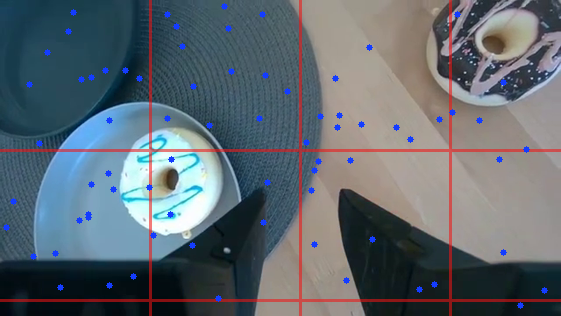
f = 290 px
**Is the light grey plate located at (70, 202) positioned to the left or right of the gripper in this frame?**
left

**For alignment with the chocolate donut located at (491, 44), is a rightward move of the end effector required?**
yes

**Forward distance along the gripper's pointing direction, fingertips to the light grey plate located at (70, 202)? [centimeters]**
14.2 centimetres

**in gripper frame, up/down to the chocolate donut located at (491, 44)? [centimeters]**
6.1 centimetres up

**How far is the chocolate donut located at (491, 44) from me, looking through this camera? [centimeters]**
20.2 centimetres

